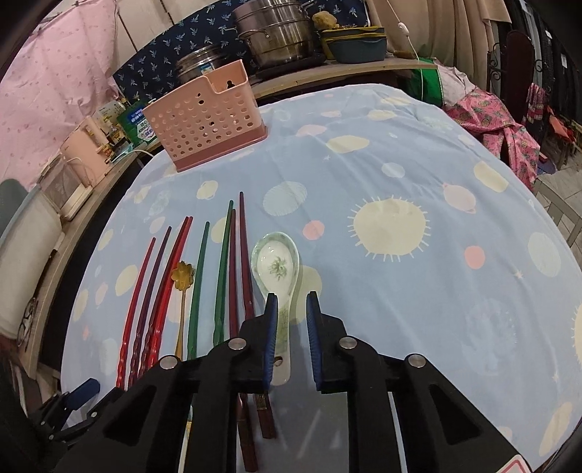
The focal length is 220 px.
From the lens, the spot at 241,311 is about 16.1 cm away.
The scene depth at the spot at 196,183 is 30.1 cm.
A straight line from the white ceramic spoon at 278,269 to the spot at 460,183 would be 19.4 cm long.
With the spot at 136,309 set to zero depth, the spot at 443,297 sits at -7.1 cm.
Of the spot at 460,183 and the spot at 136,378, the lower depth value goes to the spot at 136,378.
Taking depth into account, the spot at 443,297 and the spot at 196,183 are 32.5 cm apart.
